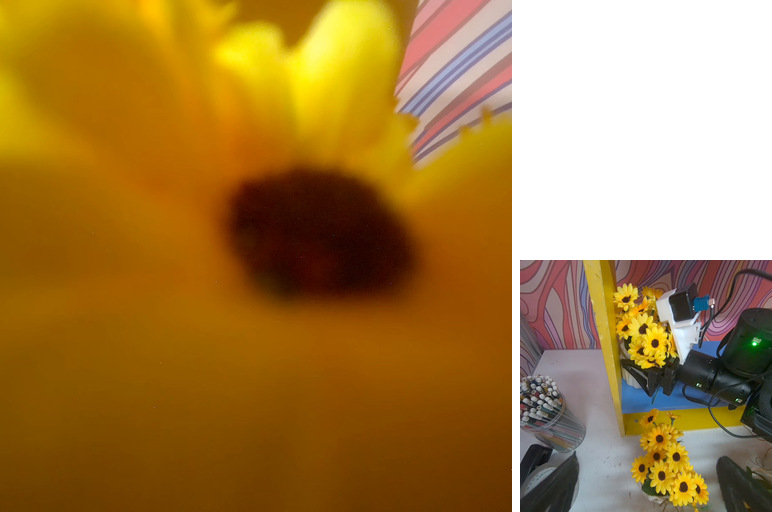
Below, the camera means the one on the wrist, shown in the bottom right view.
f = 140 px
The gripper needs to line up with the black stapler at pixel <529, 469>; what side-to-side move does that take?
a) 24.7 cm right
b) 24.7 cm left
b
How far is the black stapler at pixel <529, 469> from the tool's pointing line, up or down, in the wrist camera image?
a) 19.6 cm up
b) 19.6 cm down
b
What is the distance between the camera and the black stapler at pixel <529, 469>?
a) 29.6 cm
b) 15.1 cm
a
